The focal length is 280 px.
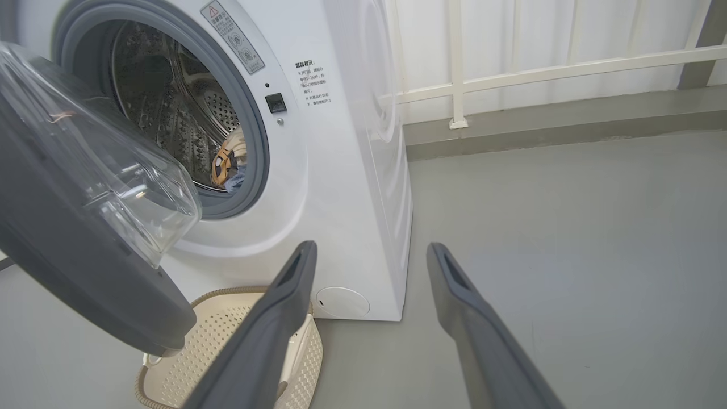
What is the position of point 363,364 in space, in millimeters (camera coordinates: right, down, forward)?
(1, 279, 473)

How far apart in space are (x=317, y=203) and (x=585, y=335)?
18.31 inches

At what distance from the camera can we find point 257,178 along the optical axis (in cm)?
40.0

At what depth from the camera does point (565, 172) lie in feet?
2.551

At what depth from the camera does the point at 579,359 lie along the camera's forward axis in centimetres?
39.7

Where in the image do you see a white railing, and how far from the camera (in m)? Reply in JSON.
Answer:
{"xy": [454, 85], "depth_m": 0.933}

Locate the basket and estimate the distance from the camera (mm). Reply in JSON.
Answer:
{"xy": [221, 292], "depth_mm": 535}

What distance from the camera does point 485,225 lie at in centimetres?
67.9

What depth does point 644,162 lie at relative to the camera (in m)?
0.726

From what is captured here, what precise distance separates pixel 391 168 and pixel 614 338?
43.9 cm

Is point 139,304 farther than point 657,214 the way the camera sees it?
No

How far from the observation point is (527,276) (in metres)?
0.536

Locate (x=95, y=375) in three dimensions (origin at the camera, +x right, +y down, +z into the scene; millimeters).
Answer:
(-602, 389, 584)

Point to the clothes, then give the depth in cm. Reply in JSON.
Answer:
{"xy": [227, 165], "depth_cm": 46.4}

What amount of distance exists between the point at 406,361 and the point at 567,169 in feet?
2.333

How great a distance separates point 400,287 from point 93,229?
44.3cm

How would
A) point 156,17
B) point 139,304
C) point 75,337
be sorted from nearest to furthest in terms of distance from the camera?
point 139,304
point 156,17
point 75,337

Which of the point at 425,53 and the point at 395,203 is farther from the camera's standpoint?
the point at 425,53

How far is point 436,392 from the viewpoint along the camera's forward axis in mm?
411

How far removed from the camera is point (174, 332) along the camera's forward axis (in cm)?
21.2
